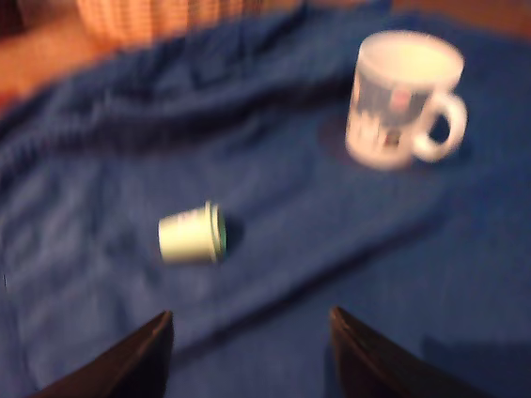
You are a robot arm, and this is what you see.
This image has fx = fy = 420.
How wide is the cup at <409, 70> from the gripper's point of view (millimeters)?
88
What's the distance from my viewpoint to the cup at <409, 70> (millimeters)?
376
